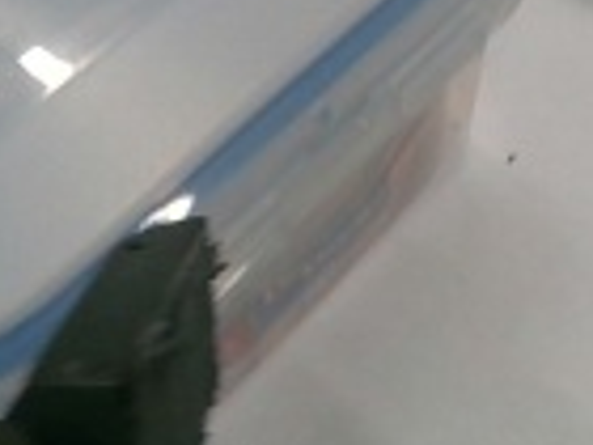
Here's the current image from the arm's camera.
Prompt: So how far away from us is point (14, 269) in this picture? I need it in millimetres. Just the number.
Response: 110

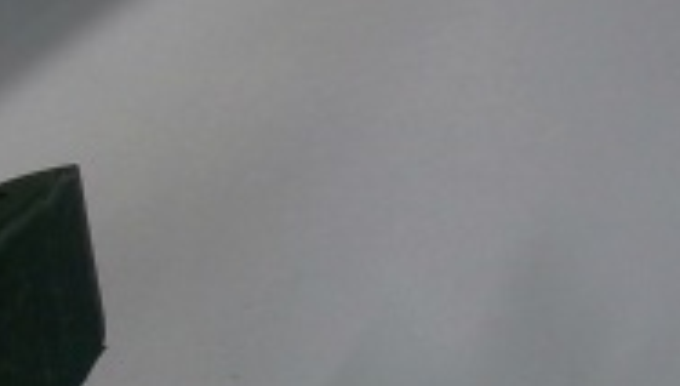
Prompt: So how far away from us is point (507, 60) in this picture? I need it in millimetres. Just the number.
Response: 192

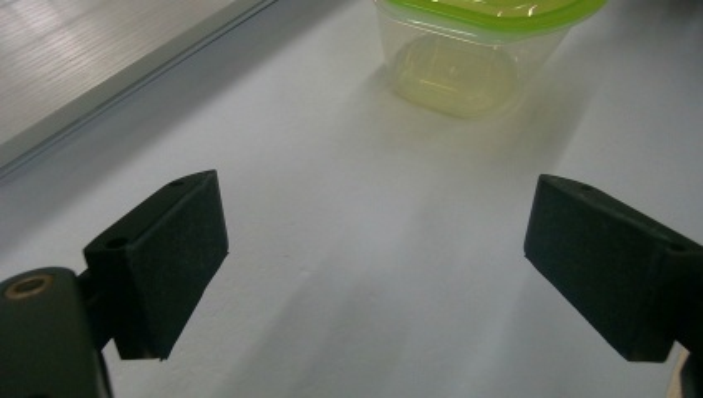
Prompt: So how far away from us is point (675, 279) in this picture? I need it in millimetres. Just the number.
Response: 63

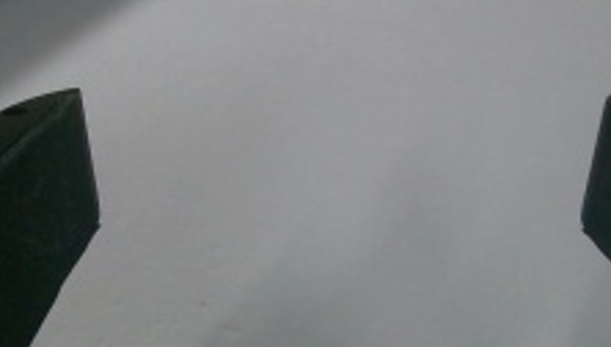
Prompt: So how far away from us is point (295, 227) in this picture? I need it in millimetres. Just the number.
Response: 157

